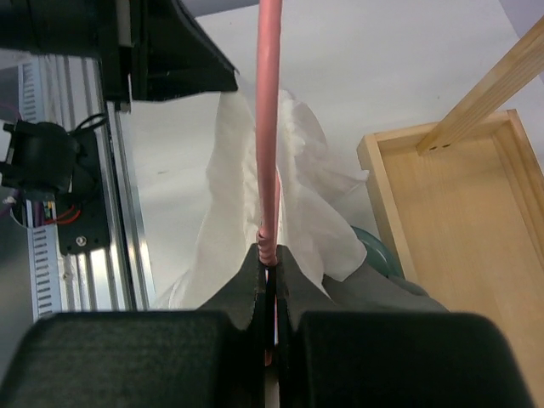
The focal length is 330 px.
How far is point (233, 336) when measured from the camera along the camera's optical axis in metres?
0.041

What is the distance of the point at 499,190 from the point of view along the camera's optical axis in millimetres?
511

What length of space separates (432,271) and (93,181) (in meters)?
0.523

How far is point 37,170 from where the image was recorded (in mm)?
382

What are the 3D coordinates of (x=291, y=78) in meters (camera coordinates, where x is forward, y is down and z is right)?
(0.567, -0.220, 0.028)

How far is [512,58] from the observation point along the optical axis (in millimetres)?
315

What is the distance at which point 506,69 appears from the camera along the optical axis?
0.326 m

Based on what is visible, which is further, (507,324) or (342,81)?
(342,81)

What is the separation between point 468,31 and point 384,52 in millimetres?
163

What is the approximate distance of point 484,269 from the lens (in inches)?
18.97

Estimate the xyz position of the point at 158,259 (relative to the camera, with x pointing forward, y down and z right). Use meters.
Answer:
(0.490, 0.077, -0.172)

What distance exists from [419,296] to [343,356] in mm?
361

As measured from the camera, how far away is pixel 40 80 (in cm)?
56.5

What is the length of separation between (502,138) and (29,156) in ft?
2.138

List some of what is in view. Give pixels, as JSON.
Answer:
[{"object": "hanger", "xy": [269, 127]}]

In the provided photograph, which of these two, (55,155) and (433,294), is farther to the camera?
(433,294)

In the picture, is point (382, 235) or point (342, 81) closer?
point (382, 235)

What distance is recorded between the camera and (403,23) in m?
0.597
